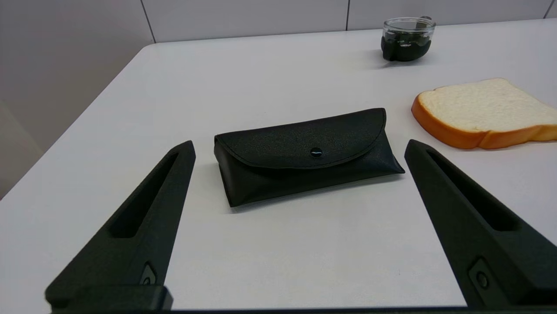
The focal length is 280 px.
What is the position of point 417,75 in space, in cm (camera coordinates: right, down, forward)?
(20.1, -12.7, 41.6)

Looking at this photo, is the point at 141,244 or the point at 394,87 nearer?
the point at 141,244

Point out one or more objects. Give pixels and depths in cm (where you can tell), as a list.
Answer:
- worktop (270,244): 22.1 cm
- bread slice (482,110): 30.3 cm
- glasses case (304,155)

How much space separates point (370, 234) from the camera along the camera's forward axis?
22.2cm

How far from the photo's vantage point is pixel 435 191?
0.325 ft

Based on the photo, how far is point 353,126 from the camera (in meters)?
0.265

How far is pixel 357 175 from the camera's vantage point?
25.4cm

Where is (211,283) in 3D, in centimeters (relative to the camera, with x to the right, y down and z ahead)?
(-5.1, 8.8, 20.0)

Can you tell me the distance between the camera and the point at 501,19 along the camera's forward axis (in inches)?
22.49

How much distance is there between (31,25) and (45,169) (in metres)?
0.452

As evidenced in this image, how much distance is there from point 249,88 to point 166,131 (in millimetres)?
138

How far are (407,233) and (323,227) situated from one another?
6.6 centimetres

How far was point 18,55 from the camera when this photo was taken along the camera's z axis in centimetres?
59.8

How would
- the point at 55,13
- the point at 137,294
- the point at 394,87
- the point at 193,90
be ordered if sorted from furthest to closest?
1. the point at 55,13
2. the point at 193,90
3. the point at 394,87
4. the point at 137,294

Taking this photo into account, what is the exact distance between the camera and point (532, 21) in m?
0.564

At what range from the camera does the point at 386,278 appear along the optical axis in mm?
195

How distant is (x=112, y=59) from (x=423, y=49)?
616 millimetres

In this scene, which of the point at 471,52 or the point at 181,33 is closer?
the point at 471,52
